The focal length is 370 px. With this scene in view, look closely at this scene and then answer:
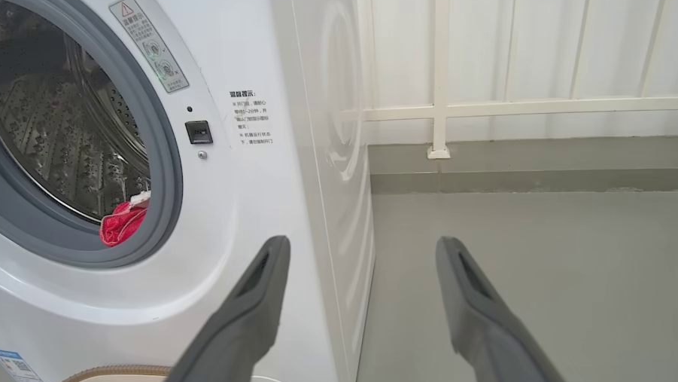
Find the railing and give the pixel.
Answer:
(441, 30)

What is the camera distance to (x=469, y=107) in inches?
48.96

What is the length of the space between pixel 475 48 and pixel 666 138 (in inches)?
30.07

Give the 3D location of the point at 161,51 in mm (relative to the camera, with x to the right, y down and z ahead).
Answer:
(-157, -123, 339)

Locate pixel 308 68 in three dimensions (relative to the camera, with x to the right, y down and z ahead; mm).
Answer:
(-29, -116, 361)

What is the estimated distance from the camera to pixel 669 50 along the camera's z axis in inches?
43.00

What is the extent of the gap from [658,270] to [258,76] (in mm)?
963

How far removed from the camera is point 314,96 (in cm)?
38.3

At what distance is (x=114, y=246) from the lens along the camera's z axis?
1.515ft

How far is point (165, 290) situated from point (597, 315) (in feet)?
2.574

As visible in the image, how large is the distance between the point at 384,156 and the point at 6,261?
1.091 meters

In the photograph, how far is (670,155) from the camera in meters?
1.129

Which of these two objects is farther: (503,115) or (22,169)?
(503,115)

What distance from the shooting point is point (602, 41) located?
3.677 feet

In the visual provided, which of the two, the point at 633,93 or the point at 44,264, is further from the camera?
the point at 633,93

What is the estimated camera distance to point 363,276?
72.3cm

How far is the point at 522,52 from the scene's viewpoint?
1.186 m

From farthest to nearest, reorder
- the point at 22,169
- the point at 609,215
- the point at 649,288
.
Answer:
the point at 609,215 → the point at 649,288 → the point at 22,169
